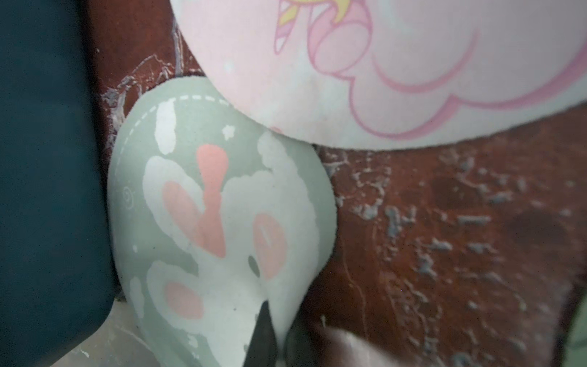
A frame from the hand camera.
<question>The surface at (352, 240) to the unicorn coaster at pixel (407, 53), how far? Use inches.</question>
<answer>2.2 in.</answer>
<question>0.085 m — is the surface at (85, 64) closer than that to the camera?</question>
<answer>No.</answer>
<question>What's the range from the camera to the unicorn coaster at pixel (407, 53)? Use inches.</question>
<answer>2.6 in.</answer>
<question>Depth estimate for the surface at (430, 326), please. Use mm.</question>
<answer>81 mm.</answer>
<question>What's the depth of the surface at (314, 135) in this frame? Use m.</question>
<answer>0.083 m.</answer>
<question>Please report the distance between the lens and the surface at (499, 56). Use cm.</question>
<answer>6.0 cm.</answer>
